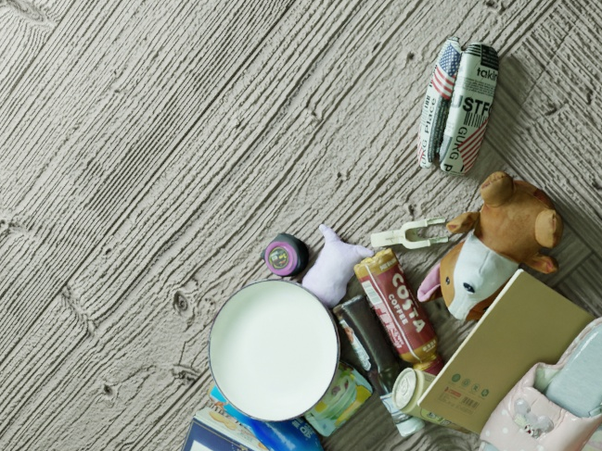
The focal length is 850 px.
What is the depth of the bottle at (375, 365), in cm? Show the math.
Edge pixels: (345, 302), (415, 433)
Real size ≈ 19.7 cm
Size in the image = √((415 − 345)² + (433 − 302)²) = 149 px
Depth = focal length × real size ÷ size in the image = 850 × 19.7 ÷ 149 = 112.4 cm
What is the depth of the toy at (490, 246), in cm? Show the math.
Edge pixels: (532, 184), (463, 321)
Real size ≈ 18.7 cm
Size in the image = √((532 − 463)² + (321 − 184)²) = 153 px
Depth = focal length × real size ÷ size in the image = 850 × 18.7 ÷ 153 = 103.9 cm
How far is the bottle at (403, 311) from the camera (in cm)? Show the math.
Edge pixels: (370, 256), (433, 374)
Real size ≈ 17.3 cm
Size in the image = √((433 − 370)² + (374 − 256)²) = 134 px
Depth = focal length × real size ÷ size in the image = 850 × 17.3 ÷ 134 = 109.7 cm
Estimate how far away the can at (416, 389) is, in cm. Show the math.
Edge pixels: (393, 404), (464, 429)
Real size ≈ 9.6 cm
Size in the image = √((464 − 393)² + (429 − 404)²) = 75 px
Depth = focal length × real size ÷ size in the image = 850 × 9.6 ÷ 75 = 108.8 cm
